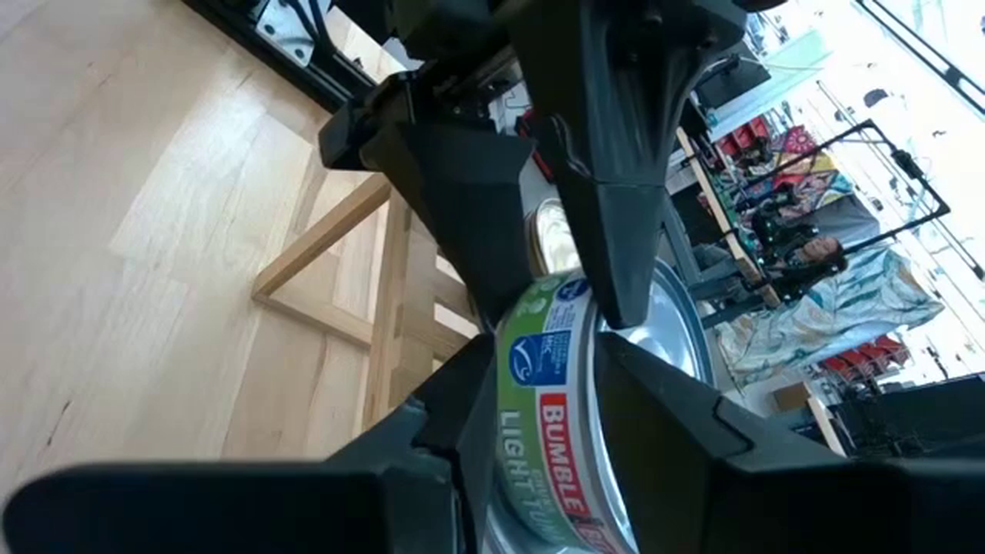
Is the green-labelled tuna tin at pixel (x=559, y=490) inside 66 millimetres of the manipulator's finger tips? Yes.
